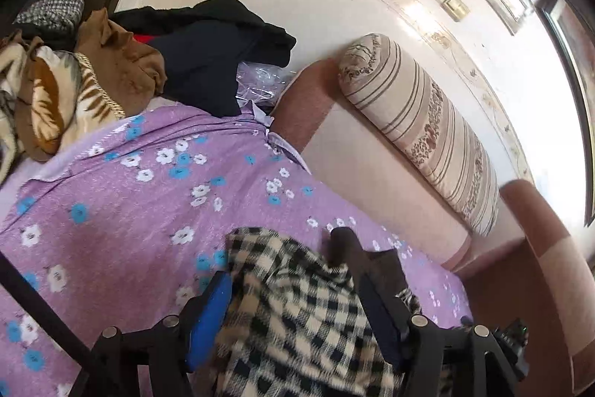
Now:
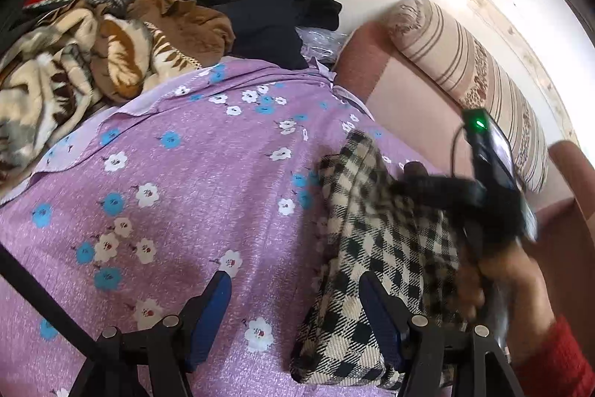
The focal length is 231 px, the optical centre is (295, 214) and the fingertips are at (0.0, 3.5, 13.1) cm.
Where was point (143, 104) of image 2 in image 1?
[56, 168]
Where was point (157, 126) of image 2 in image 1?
[68, 195]
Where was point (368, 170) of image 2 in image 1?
[273, 254]
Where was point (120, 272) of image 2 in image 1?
[42, 356]
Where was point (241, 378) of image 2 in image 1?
out of view
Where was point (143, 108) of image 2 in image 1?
[56, 173]
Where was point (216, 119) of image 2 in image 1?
[125, 188]
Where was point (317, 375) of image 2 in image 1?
out of view
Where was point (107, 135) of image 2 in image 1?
[23, 204]
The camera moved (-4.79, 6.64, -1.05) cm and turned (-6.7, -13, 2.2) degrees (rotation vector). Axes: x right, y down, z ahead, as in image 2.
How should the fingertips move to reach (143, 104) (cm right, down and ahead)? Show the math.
In image 1: (56, 168)
Lens distortion: too large to triangulate
Estimated depth ≈ 20.0 cm
Right of the camera ≈ -17.5 cm
Down from the camera ≈ -12.8 cm
Offset = (right, down, depth) − fingertips = (-17.5, -12.8, 20.0) − (0.0, 3.5, 13.1) = (-17.5, -16.3, 6.9) cm
Would the fingertips close on that exact spot? no
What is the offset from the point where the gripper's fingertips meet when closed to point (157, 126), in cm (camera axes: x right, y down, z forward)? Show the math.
In image 1: (68, 195)
Lens distortion: too large to triangulate
Estimated depth ≈ 21.1 cm
Right of the camera ≈ -15.5 cm
Down from the camera ≈ -9.9 cm
Offset = (right, down, depth) − fingertips = (-15.5, -9.9, 21.1) − (0.0, 3.5, 13.1) = (-15.5, -13.4, 8.0) cm
Would the fingertips close on that exact spot? no
